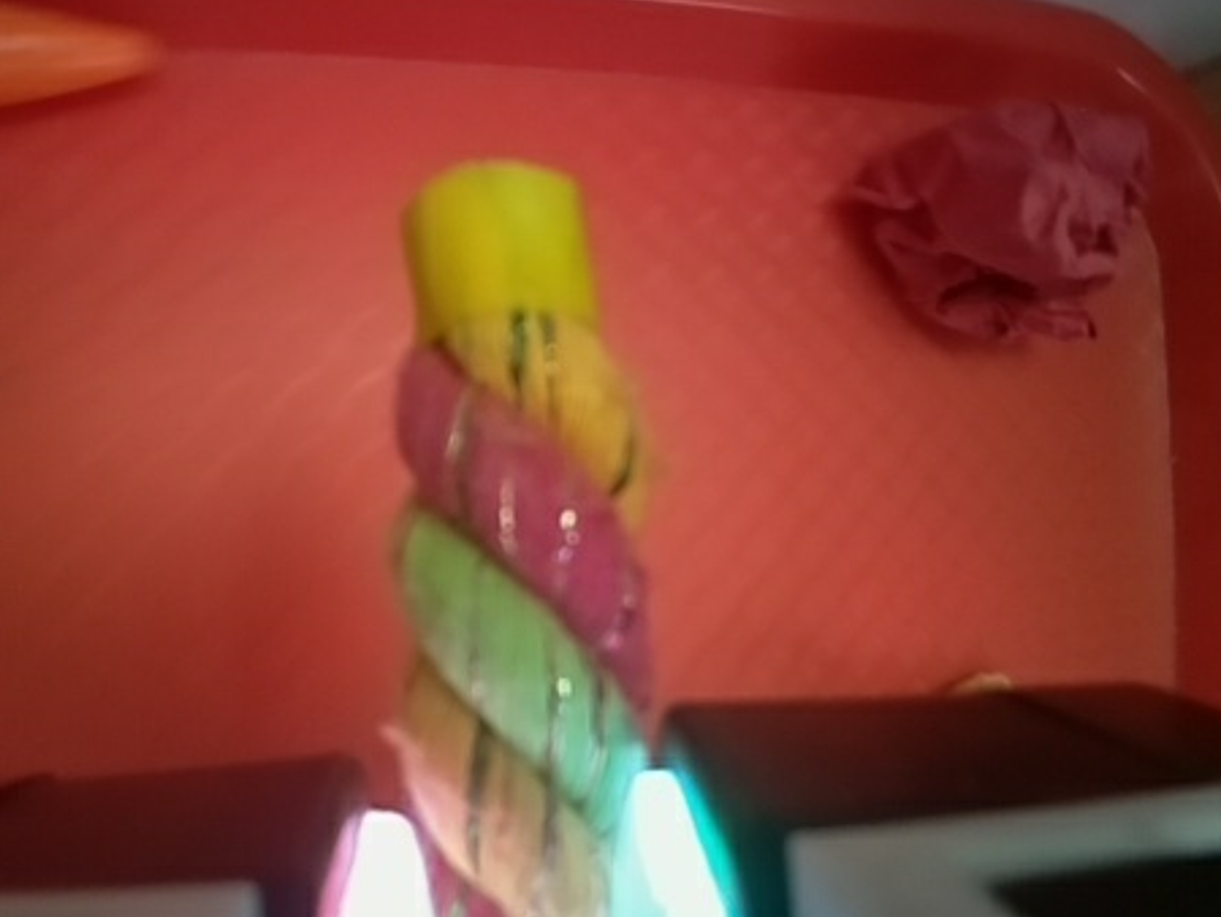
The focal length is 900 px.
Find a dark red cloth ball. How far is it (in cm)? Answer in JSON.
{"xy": [1005, 215], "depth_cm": 14.4}
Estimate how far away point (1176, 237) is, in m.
0.193
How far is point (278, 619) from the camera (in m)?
0.149
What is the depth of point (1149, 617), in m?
0.198
